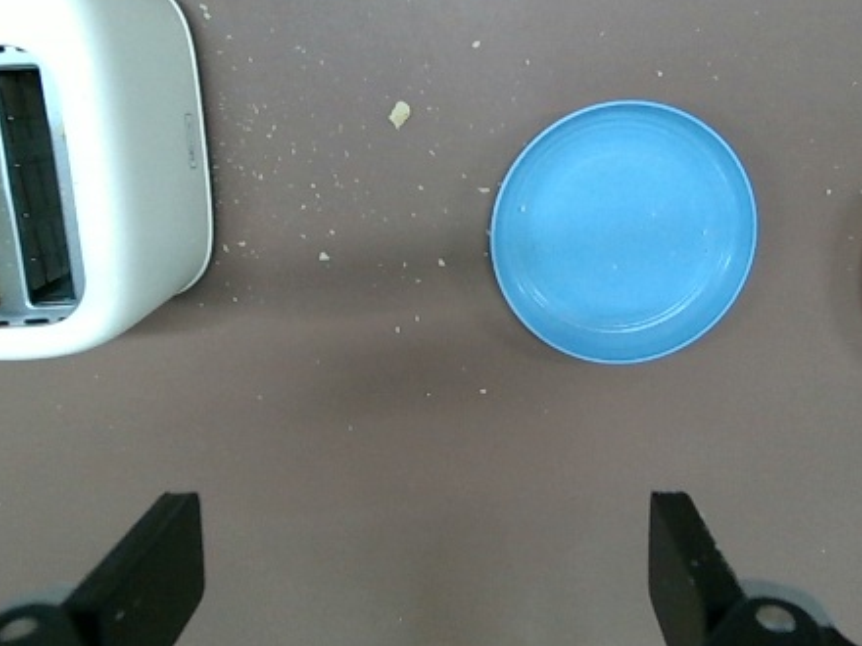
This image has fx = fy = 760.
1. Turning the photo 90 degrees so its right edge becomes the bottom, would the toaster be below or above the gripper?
Above.
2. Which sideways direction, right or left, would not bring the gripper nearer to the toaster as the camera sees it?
Right.
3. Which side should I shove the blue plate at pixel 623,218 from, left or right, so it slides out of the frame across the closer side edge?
Left.
